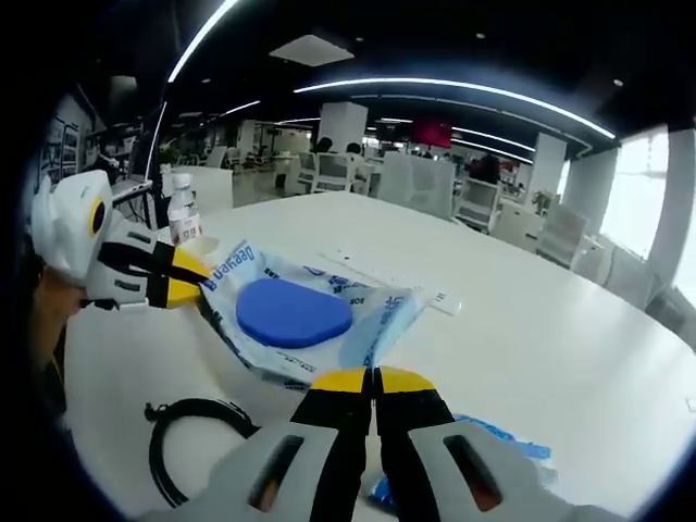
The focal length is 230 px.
[INFO] depth difference (the surface at (462, 95) farther than the white power strip seen at (395, 281)) (feet): 9.2
[INFO] farther from viewpoint the surface at (212, 133) vs the surface at (415, 174): surface at (212, 133)
[INFO] the surface at (541, 184) distance from viewpoint (feet): 13.4
[INFO] depth order the surface at (399, 202) vs the surface at (353, 113) - farther: surface at (353, 113)
